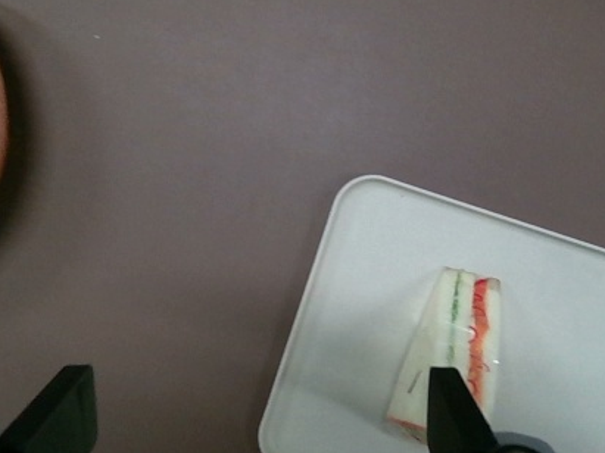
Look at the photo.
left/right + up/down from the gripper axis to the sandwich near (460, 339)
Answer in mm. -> Go 129 mm to the right and 104 mm down.
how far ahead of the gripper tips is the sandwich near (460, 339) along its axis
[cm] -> 25.6 cm more.
